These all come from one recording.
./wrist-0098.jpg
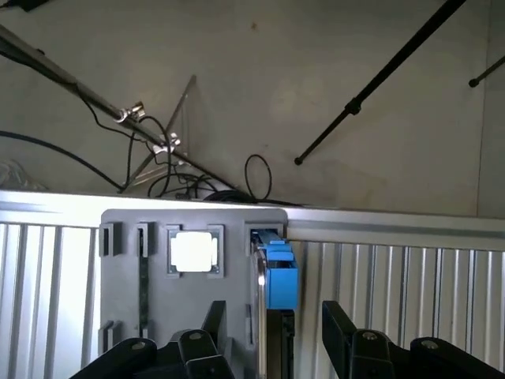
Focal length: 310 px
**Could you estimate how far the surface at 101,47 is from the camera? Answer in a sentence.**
The surface at 101,47 sits about 1.21 m away.

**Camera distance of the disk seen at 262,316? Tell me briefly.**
About 0.20 m from the camera.

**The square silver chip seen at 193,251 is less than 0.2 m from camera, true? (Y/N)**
N

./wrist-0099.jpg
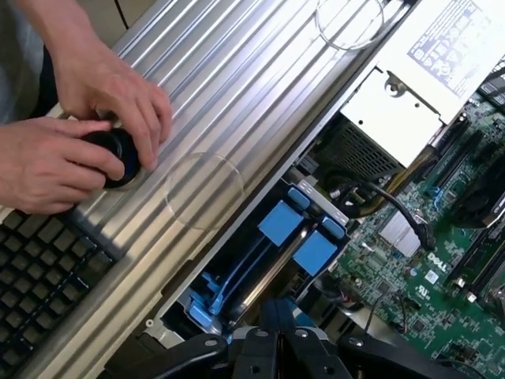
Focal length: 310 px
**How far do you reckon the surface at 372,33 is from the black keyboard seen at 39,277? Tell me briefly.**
Straight line: 0.49 m.

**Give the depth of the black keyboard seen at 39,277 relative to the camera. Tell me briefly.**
Close to 0.33 m.

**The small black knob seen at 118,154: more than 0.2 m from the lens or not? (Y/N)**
Y

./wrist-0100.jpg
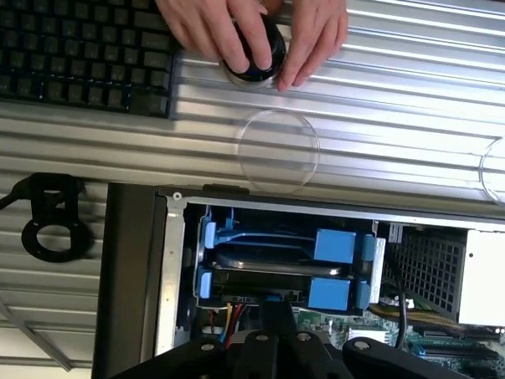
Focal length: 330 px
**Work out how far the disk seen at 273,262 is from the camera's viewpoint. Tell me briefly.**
Looks like 0.22 m.

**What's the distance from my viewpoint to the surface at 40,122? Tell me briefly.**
0.35 m, roughly.

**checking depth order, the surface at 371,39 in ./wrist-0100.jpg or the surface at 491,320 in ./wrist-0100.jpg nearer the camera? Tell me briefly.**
Should be the surface at 491,320 in ./wrist-0100.jpg.

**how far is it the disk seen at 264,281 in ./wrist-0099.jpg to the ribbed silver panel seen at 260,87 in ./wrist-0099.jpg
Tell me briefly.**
Approximately 0.26 m.

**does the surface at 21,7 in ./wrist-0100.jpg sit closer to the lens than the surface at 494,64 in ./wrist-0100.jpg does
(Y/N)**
Y

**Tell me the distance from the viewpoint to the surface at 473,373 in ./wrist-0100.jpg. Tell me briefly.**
0.37 m.

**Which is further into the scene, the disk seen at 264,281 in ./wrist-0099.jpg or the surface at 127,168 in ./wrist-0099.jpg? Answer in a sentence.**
I think the surface at 127,168 in ./wrist-0099.jpg.

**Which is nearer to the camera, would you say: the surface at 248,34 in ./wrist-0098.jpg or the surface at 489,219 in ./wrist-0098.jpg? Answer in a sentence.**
The surface at 489,219 in ./wrist-0098.jpg is in front.

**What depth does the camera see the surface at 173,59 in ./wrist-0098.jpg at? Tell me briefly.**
Roughly 1.22 m from the viewpoint.

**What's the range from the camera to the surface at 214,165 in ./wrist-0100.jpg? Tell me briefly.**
Looks like 0.37 m.

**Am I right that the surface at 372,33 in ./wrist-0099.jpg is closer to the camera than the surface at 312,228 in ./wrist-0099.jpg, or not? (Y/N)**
N

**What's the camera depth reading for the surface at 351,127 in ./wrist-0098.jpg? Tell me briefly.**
Roughly 1.23 m from the viewpoint.

